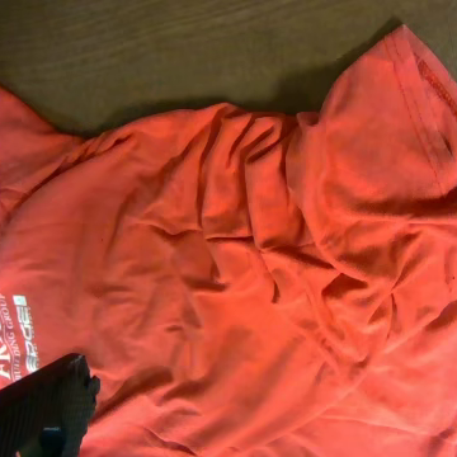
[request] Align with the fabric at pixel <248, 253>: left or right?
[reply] left
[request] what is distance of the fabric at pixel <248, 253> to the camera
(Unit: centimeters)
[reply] 31.4 centimetres
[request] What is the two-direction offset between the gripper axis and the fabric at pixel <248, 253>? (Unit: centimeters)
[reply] left by 2.7 centimetres; down by 7.8 centimetres
